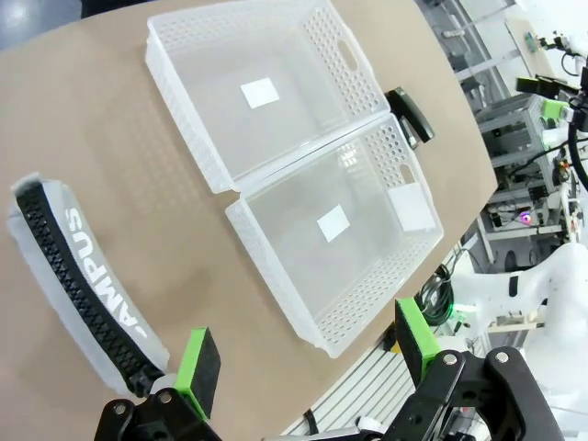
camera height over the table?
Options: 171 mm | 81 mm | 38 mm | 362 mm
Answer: 362 mm
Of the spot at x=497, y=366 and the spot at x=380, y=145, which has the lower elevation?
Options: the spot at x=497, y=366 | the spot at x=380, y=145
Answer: the spot at x=380, y=145
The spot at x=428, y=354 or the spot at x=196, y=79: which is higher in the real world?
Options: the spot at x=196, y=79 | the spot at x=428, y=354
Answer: the spot at x=428, y=354
